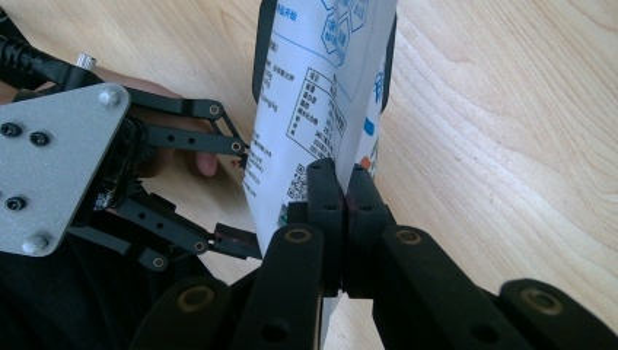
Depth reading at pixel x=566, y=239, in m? The range from the camera to pixel x=566, y=239 is 0.247 m.
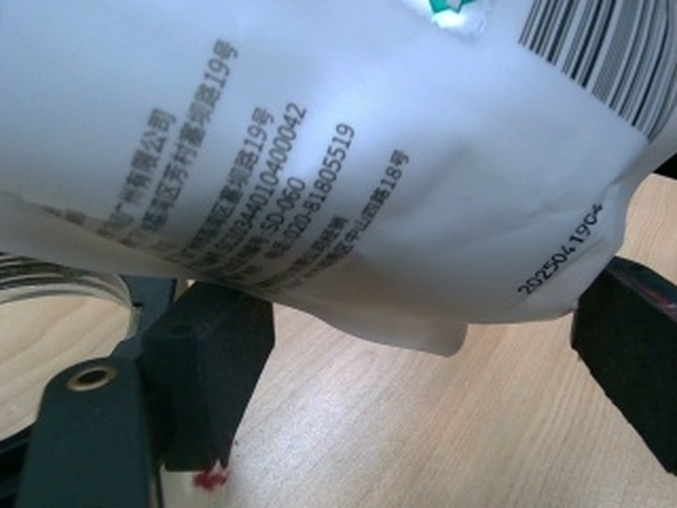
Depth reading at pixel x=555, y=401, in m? The range from the camera to pixel x=555, y=401 is 0.177 m.
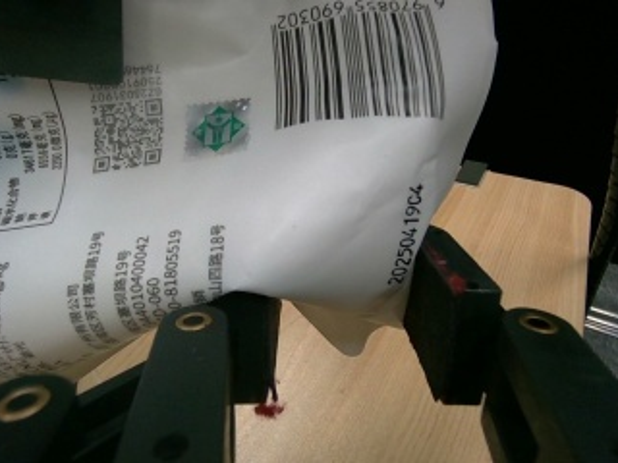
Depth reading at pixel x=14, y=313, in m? The range from the camera to pixel x=14, y=313 is 0.084 m.
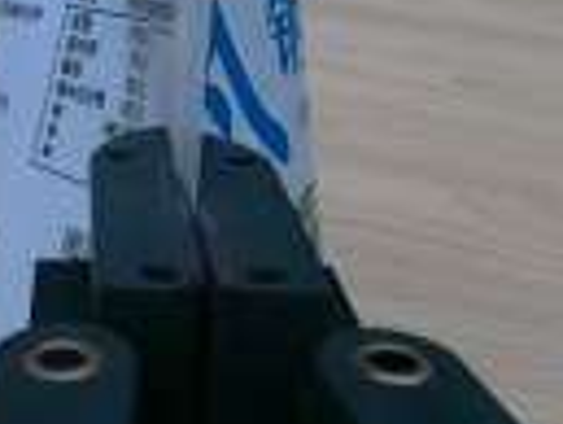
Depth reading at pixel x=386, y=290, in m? The range from the camera to pixel x=386, y=290 is 0.250 m.
